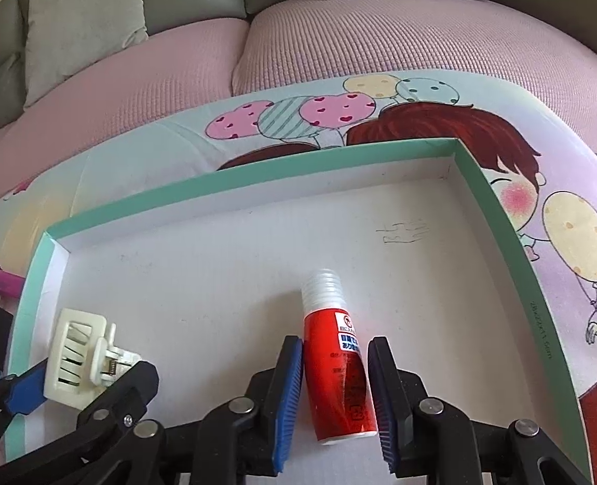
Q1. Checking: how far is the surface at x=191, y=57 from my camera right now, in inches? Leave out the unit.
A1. 17.3

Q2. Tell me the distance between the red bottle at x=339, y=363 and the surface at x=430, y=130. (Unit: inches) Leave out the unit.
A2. 7.1

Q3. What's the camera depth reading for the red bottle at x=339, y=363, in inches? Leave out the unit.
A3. 4.2

